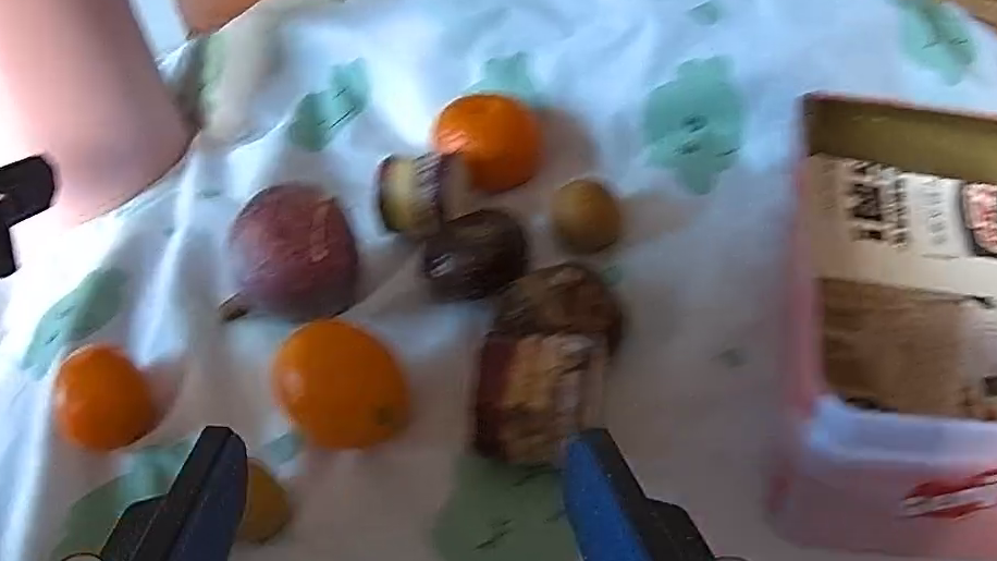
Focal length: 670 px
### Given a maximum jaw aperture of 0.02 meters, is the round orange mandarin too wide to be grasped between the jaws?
yes

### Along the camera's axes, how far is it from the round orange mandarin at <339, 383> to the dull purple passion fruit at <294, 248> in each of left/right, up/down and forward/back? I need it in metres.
left by 0.018, up by 0.037 and forward by 0.036

